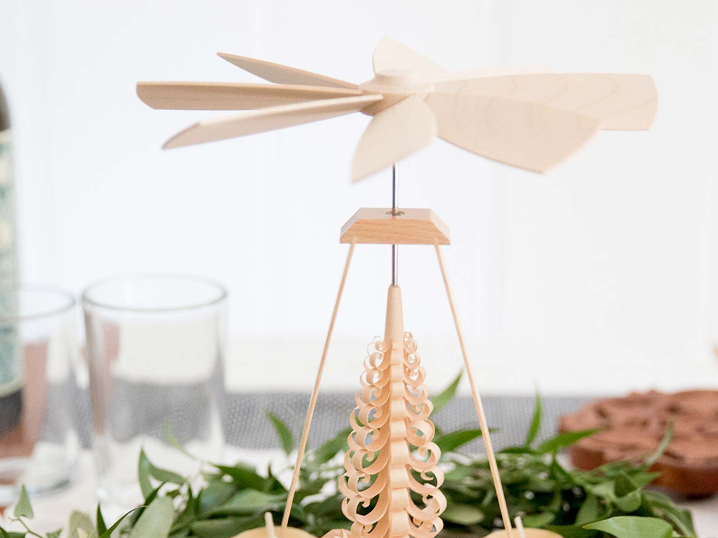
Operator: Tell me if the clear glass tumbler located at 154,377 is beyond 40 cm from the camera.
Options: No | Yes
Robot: Yes
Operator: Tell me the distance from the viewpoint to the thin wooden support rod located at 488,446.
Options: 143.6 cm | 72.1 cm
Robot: 72.1 cm
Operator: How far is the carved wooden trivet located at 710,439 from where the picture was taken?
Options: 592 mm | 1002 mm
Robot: 1002 mm
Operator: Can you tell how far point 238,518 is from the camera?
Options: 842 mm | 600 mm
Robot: 842 mm
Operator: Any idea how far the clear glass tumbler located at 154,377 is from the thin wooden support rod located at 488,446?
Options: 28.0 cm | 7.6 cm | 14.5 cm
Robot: 28.0 cm
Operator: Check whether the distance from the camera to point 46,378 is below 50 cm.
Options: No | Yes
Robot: No
